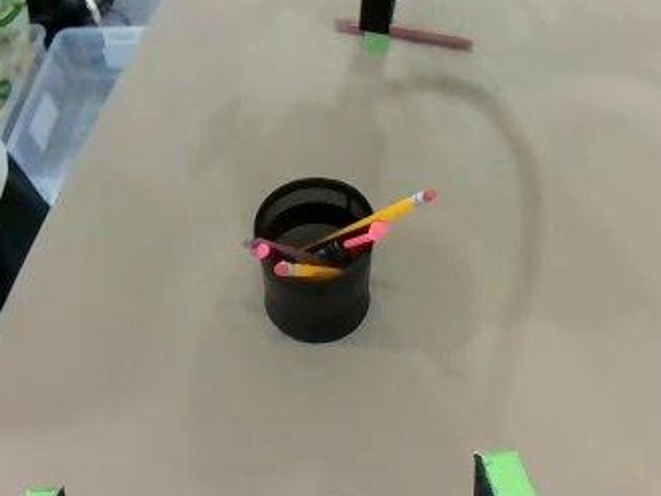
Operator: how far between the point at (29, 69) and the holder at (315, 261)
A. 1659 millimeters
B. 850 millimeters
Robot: A.
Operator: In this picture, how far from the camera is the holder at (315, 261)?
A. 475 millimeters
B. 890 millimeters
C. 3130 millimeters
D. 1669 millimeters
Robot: A.
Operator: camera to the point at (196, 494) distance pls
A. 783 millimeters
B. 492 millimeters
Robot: B.
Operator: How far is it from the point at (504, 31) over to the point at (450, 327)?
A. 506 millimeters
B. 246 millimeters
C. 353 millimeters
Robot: C.
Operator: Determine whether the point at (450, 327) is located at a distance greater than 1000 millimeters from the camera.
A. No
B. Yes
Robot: A.
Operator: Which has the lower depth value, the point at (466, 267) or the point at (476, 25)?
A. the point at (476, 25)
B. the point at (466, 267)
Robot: B.
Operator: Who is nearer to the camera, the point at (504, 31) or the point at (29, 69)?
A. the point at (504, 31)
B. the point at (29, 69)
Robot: A.
